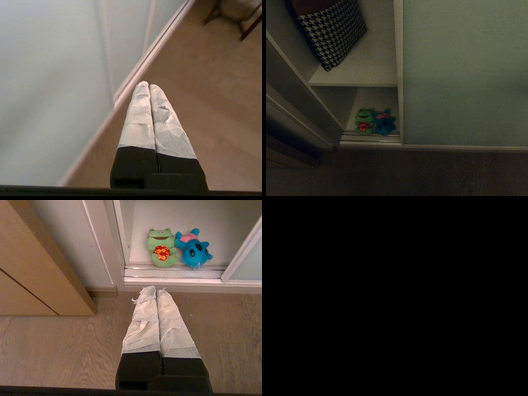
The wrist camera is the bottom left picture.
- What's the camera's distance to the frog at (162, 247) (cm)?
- 72.9 centimeters
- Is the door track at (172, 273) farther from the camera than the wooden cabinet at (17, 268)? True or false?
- true
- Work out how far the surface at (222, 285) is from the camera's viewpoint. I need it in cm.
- 73.7 centimeters
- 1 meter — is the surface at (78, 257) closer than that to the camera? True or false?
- true
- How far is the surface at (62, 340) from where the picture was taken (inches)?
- 29.6 inches
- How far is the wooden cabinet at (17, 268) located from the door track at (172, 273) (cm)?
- 56.0 centimeters
